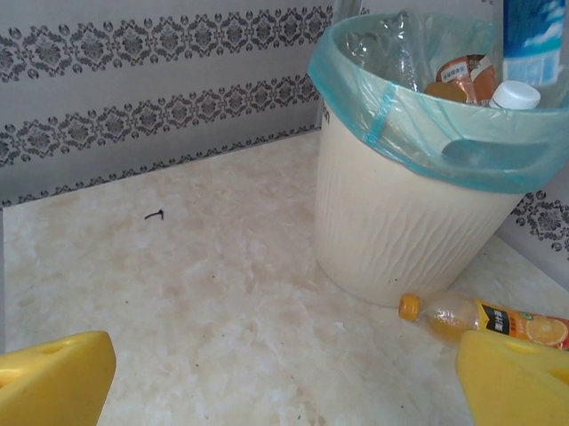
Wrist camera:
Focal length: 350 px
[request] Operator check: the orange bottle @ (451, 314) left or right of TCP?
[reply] From what I can see, right.
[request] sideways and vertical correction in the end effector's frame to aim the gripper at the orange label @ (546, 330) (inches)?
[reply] In the tool frame, pointing the fingers straight at the orange label @ (546, 330) calls for a shift of 11.8 in to the right and 8.5 in down.
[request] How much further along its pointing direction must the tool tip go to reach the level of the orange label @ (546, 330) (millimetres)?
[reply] 229 mm along the approach axis.
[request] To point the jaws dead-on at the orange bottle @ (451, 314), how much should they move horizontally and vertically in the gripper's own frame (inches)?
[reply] It's 7.9 in to the right and 8.5 in down.
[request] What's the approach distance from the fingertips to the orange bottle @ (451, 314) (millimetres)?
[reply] Looks like 256 mm.
